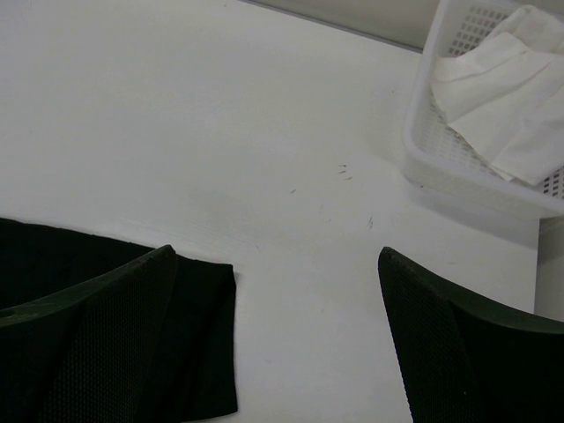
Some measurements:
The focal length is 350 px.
Let me know the depth of point 298,272.
1: 45.1 cm
2: 80.6 cm

1: 45.1 cm

What's the 3D distance point 444,138 to point 159,151?
1: 44.1 cm
2: 21.9 cm
3: 5.4 cm
4: 10.9 cm

1: 44.1 cm

distance camera point 444,138
1: 27.8 cm
2: 207.0 cm
3: 54.3 cm
4: 106.1 cm

3: 54.3 cm

Depth reading at point 99,206?
1: 47.6 cm
2: 97.8 cm
3: 200.9 cm

1: 47.6 cm

how far away is point 5,196 from point 435,73
1: 32.7 cm
2: 15.7 cm
3: 140.8 cm
4: 67.8 cm

4: 67.8 cm

Seen from the camera, which is farther off, point 5,196 or point 435,73?
1: point 5,196
2: point 435,73

2: point 435,73

How far from the camera would you say point 159,151 is?
1: 28.6 cm
2: 51.7 cm

2: 51.7 cm

